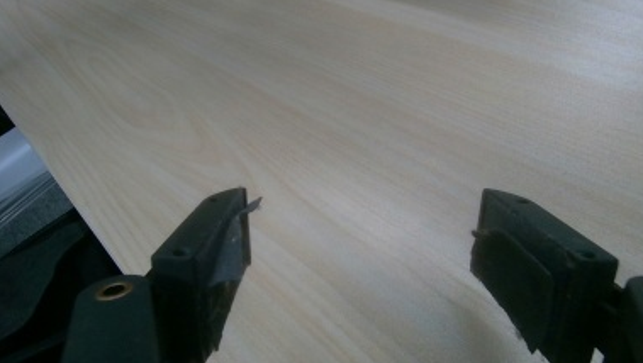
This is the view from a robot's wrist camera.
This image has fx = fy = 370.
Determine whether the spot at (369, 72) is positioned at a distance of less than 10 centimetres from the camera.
No

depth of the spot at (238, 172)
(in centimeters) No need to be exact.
17

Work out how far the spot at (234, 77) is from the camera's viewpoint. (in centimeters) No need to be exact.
21

